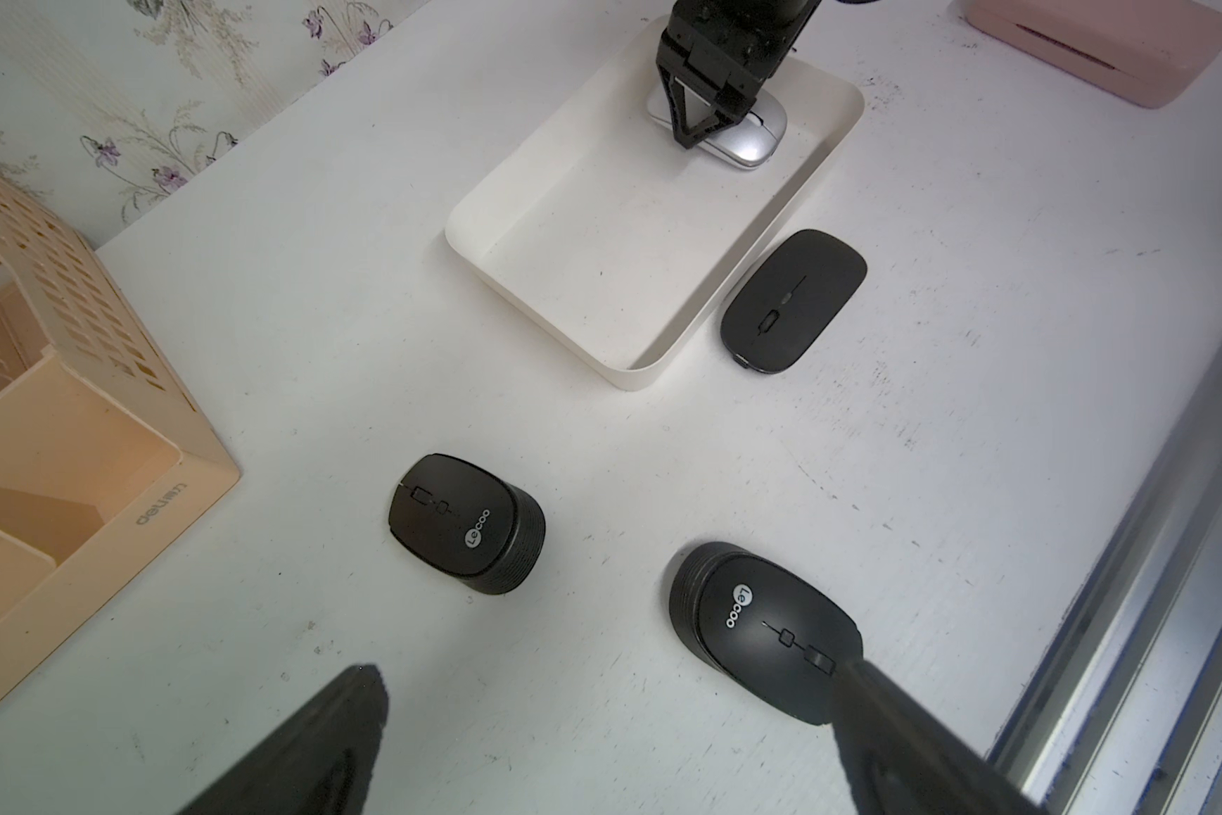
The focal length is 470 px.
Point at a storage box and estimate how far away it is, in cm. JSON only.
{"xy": [85, 459], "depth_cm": 29.3}
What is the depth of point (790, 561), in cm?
26.8
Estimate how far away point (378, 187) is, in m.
0.41
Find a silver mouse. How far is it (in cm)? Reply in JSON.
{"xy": [741, 145], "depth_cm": 35.9}
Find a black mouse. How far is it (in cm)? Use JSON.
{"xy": [751, 617], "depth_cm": 23.3}
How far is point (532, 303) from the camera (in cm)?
34.5
